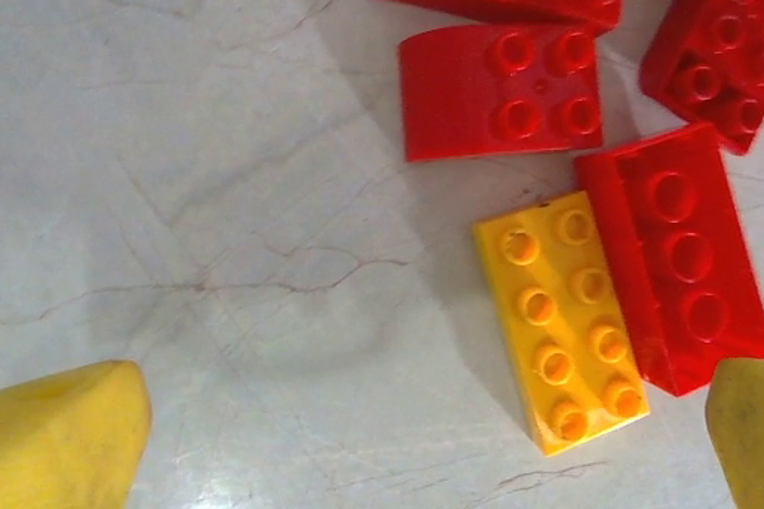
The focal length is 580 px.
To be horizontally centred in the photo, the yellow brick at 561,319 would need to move left.
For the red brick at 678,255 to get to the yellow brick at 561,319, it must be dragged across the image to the left.
